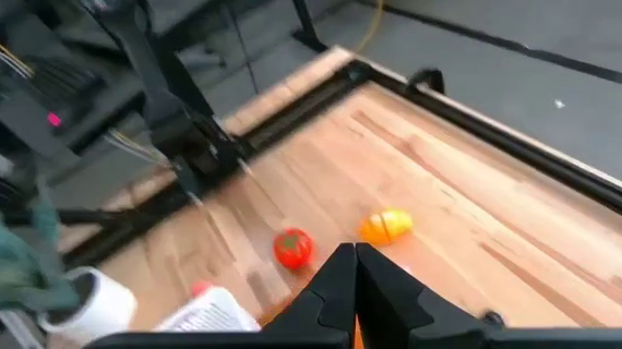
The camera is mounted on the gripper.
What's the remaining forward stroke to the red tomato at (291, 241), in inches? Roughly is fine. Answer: For the fingertips to be even with the red tomato at (291, 241), the arm must advance 13 in.
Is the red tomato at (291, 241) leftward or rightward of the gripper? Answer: The lateral correction needed for the red tomato at (291, 241) is to the left.
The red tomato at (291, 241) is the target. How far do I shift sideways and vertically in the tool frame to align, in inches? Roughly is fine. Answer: To center the red tomato at (291, 241) on the tool axis, the gripper moves 2 in to the left and 7 in down.
